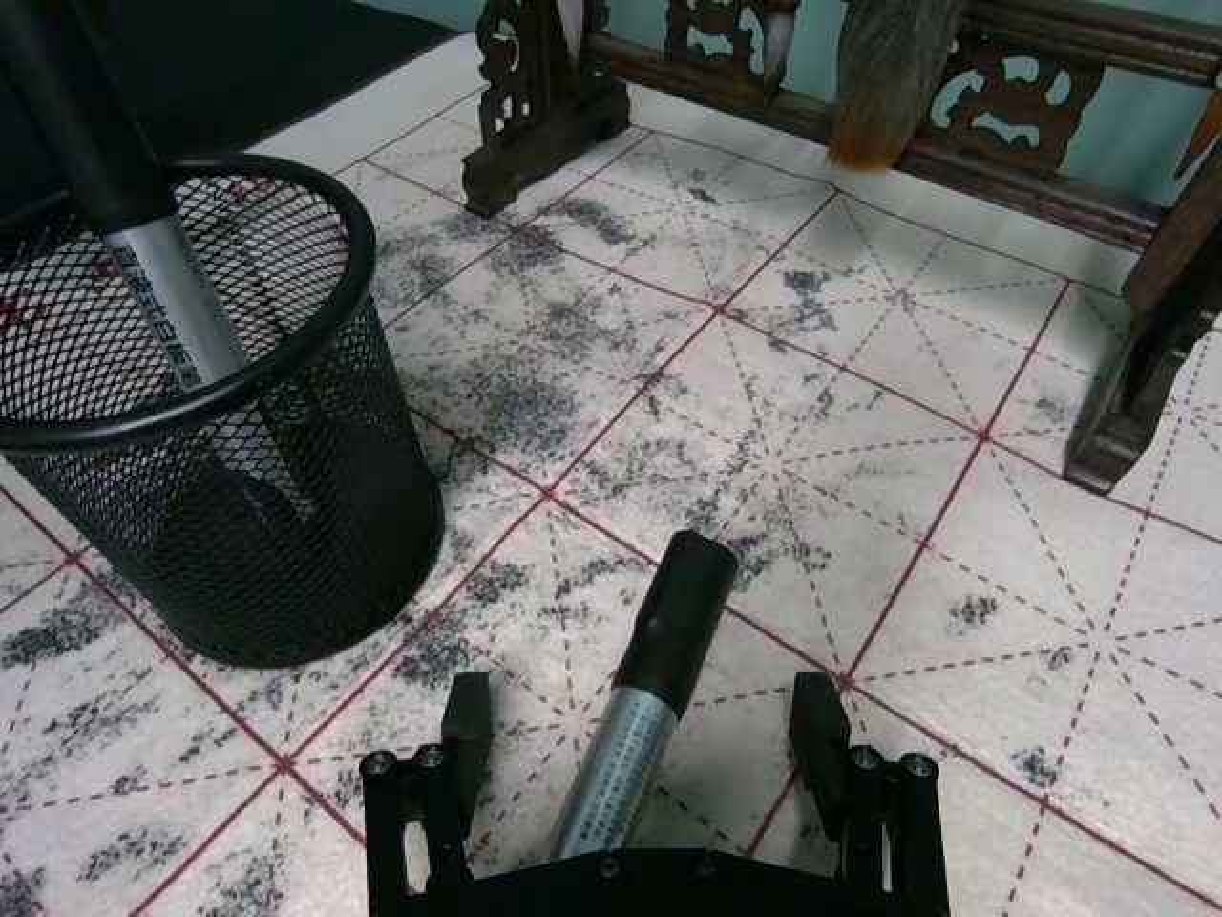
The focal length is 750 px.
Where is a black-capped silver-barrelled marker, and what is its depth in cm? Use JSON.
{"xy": [680, 612], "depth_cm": 18.2}
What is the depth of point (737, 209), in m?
0.31
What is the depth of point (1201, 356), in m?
0.26
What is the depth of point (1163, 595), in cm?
19.9
